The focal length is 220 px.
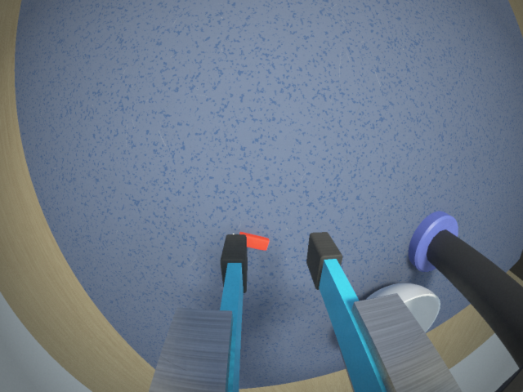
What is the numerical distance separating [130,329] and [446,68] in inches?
25.03

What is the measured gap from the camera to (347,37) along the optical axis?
0.17 meters

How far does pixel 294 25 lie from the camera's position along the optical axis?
0.550ft

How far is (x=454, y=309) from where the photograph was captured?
1.009 ft

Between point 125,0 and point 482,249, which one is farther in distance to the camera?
point 482,249

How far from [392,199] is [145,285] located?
34.0cm

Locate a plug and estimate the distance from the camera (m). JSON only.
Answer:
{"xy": [256, 241], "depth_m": 0.225}

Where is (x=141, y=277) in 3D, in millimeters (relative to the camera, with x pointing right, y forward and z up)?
(-164, 250, -111)

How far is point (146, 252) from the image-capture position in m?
0.24

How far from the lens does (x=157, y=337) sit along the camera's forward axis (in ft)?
0.95

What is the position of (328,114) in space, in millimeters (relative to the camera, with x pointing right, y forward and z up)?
(65, 196, 80)

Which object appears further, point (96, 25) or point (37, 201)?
point (37, 201)

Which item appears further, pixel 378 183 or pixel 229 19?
pixel 378 183

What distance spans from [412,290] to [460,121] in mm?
232

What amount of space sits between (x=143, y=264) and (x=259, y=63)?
0.887ft

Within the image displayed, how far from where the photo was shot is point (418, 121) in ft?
0.64

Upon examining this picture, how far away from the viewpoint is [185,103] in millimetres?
190

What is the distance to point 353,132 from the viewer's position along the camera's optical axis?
0.659ft
